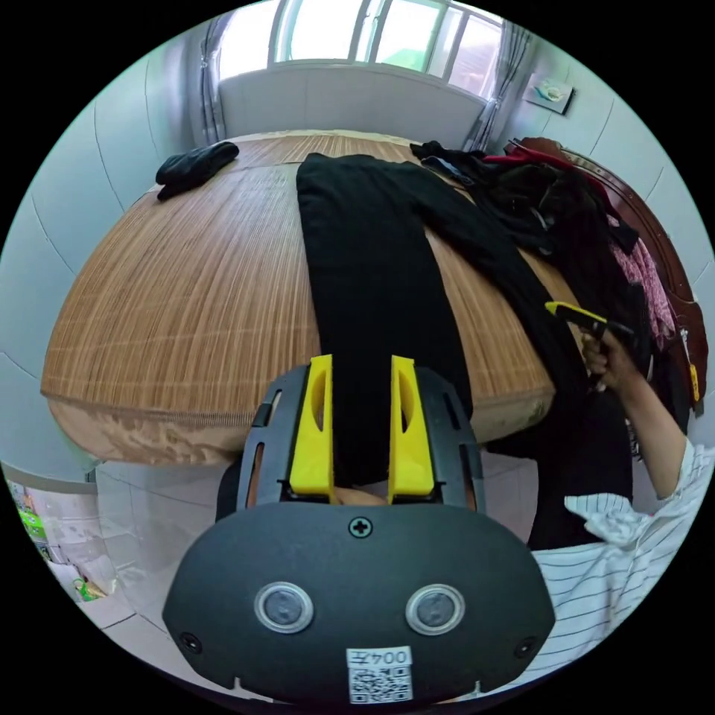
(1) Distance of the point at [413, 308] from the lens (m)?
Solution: approximately 0.308 m
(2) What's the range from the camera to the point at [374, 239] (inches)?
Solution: approximately 13.9 in
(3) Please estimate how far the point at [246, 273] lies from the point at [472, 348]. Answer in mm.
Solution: approximately 397 mm
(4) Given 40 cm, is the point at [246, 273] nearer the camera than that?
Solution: yep
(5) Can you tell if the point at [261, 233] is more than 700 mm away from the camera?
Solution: nope
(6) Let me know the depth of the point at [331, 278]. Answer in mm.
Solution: approximately 306 mm
